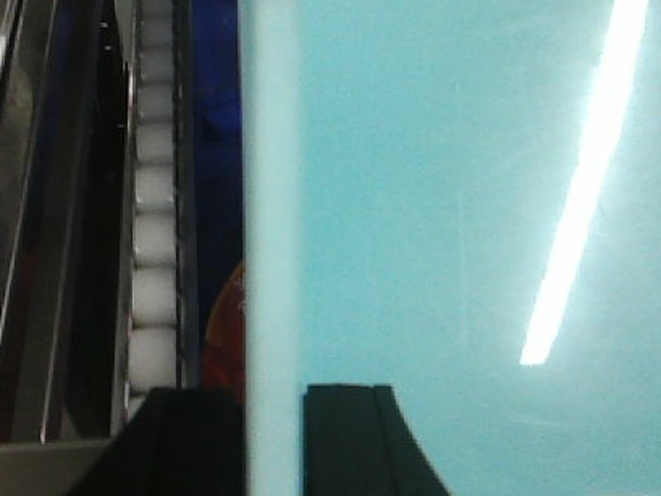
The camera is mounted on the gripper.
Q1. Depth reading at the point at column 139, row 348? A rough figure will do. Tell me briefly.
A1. The camera is separated from the point at column 139, row 348 by 38 cm.

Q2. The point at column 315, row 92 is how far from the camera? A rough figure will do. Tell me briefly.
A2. The point at column 315, row 92 appears at a camera distance of 19 cm.

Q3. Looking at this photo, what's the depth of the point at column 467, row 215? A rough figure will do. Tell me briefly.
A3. The distance between the lens and the point at column 467, row 215 is 19 cm.

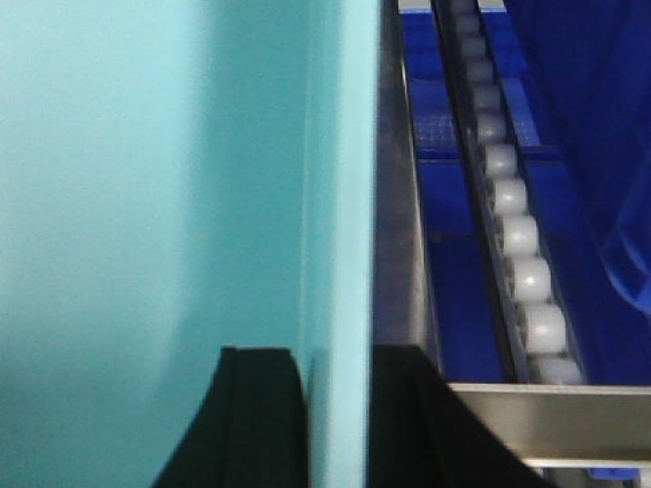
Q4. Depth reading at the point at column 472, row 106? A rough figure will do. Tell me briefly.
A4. The camera is separated from the point at column 472, row 106 by 54 cm.

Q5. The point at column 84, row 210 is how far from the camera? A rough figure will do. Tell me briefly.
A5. The point at column 84, row 210 appears at a camera distance of 19 cm.

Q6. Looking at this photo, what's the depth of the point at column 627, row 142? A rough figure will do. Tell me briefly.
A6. The distance between the lens and the point at column 627, row 142 is 39 cm.

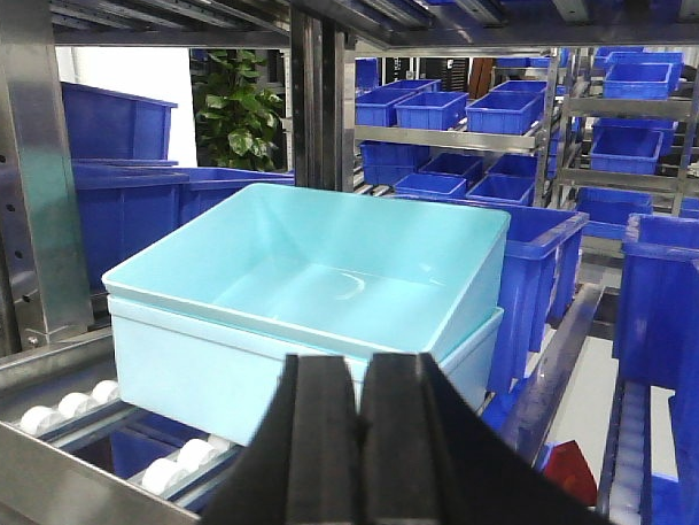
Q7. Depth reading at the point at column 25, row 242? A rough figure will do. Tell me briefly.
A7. The camera is separated from the point at column 25, row 242 by 57 cm.

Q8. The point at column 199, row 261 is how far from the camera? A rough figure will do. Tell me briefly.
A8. The point at column 199, row 261 appears at a camera distance of 58 cm.

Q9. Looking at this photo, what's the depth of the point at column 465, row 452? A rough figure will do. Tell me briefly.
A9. The distance between the lens and the point at column 465, row 452 is 9 cm.

